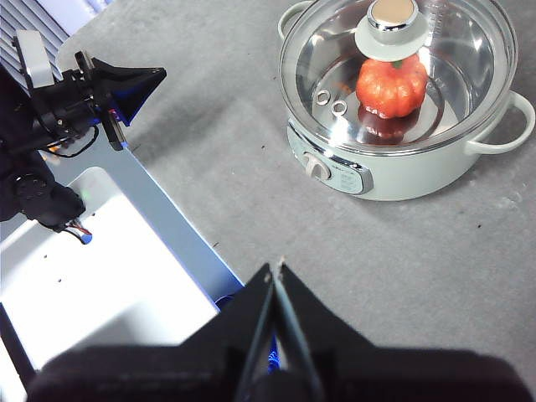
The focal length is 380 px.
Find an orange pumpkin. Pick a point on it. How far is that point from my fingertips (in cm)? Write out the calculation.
Where the fingertips would meet: at (274, 272), depth ≈ 13.4 cm
Orange pumpkin: at (389, 88), depth ≈ 42.1 cm
Forward = object depth - fingertip depth = 42.1 - 13.4 = 28.7 cm
Right of the fingertips ≈ 12.8 cm
Down from the fingertips ≈ -15.0 cm
Straight-line distance = √(forward² + right² + down²) = √(28.7² + 12.8² + (-15.0)²) = 34.8 cm
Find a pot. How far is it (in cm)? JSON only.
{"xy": [467, 54], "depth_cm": 43.2}
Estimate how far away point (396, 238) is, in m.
0.463
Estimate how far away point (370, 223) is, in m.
0.477
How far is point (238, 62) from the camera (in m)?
0.623
